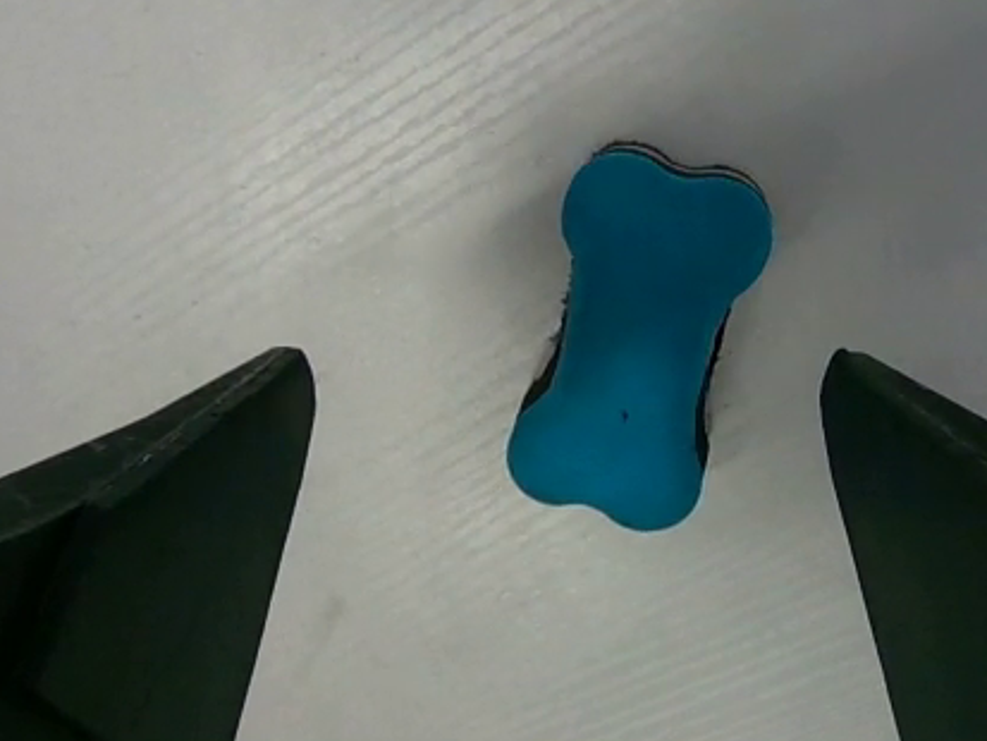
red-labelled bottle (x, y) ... Not in view.
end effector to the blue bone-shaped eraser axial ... 1.4 centimeters.
